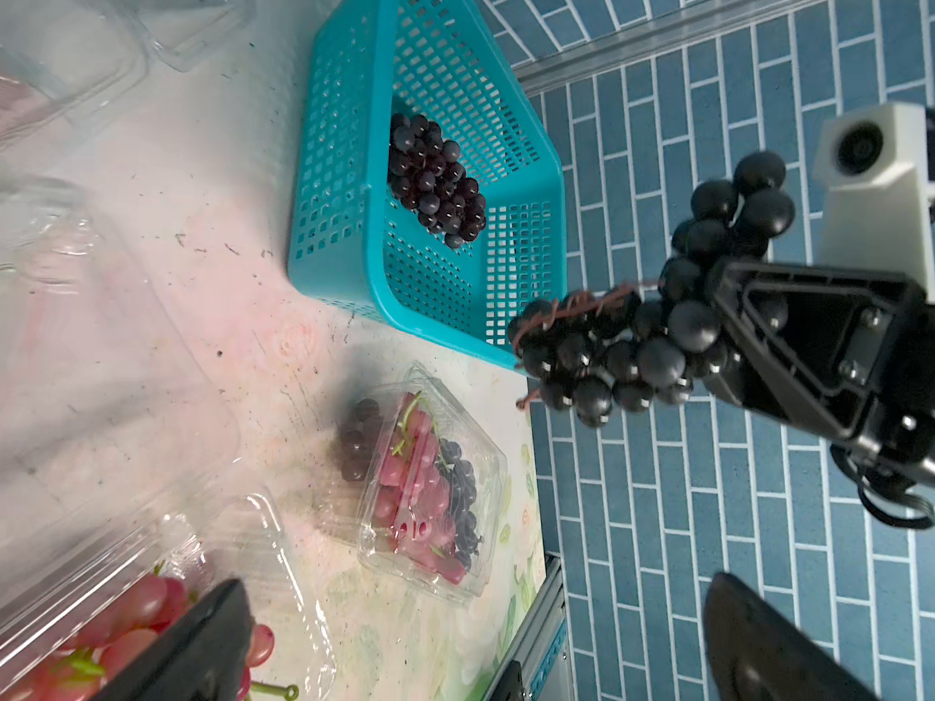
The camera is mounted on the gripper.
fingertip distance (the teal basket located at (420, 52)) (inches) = 15.4
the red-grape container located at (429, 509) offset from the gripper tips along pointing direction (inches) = 6.9
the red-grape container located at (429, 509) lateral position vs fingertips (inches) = left: 1.4
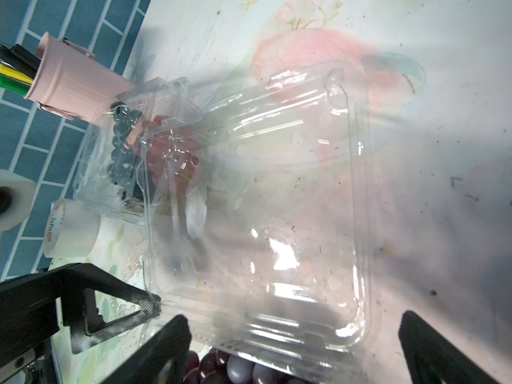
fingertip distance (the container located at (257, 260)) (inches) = 4.1
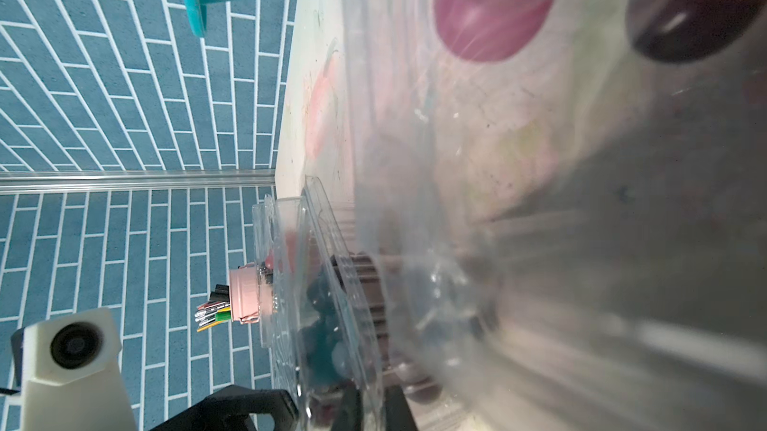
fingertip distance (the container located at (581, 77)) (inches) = 4.1
